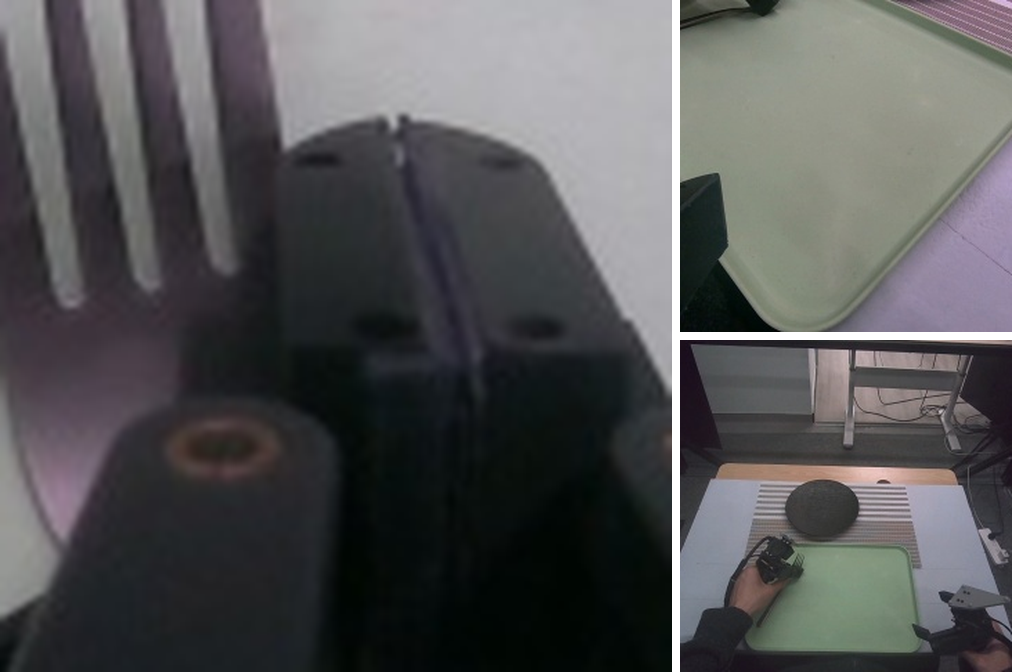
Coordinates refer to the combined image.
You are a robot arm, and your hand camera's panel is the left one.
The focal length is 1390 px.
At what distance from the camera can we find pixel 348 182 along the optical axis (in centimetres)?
9.6

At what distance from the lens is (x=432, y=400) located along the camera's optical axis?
0.081 meters

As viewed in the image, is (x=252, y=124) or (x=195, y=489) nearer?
(x=195, y=489)

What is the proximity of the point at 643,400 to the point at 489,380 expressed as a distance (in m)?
0.010

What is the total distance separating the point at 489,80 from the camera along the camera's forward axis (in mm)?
112

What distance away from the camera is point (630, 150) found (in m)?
0.114

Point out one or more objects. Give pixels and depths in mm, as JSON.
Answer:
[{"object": "fork", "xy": [124, 368], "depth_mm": 95}]

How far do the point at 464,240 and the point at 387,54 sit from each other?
2.5cm

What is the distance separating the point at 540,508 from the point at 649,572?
0.45 inches

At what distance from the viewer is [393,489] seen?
0.272ft

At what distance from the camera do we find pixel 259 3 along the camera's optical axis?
10.8 cm

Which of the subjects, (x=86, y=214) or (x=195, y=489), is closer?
(x=195, y=489)

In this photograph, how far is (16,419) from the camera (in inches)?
3.90

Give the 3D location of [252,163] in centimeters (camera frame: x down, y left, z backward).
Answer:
(-1.2, 0.6, -10.0)

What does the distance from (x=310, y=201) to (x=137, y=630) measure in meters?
0.039

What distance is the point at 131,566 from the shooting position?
68mm

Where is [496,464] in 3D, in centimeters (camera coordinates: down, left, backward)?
(0.8, -1.0, -8.3)
